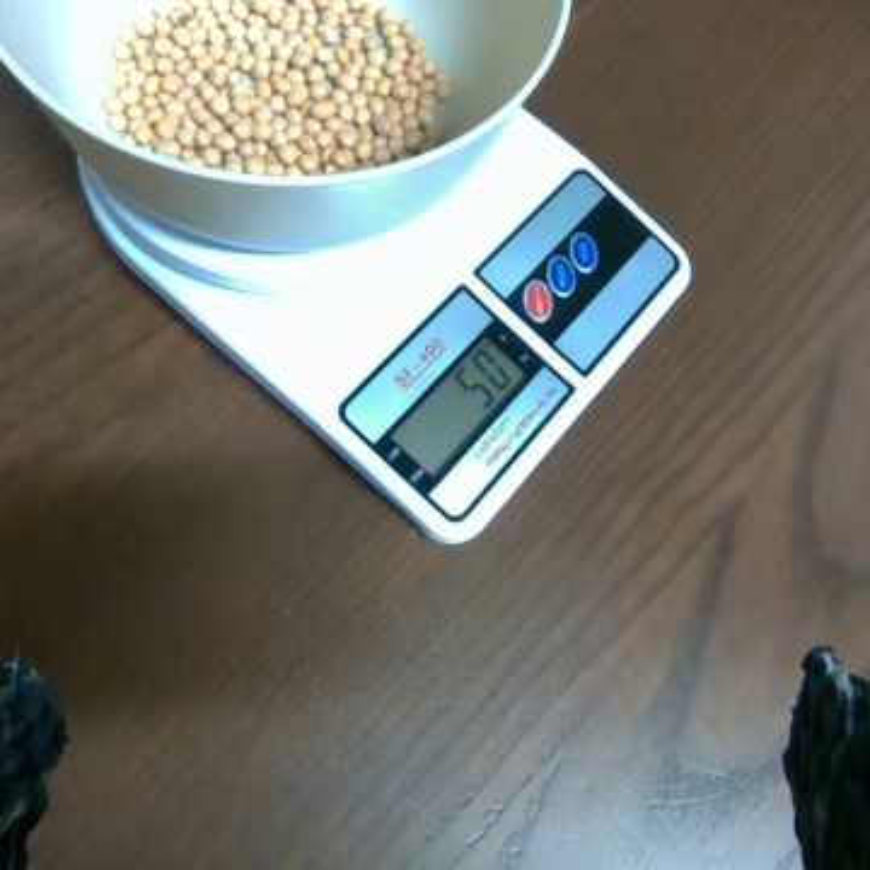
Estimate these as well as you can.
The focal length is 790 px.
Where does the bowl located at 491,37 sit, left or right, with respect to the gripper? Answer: right
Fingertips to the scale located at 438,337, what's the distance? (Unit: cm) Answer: 19.0
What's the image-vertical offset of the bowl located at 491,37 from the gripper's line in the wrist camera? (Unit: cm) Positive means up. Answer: +7.6
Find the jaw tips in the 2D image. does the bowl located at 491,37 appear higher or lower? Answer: higher
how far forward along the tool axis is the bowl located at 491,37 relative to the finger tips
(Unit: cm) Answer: 21.7
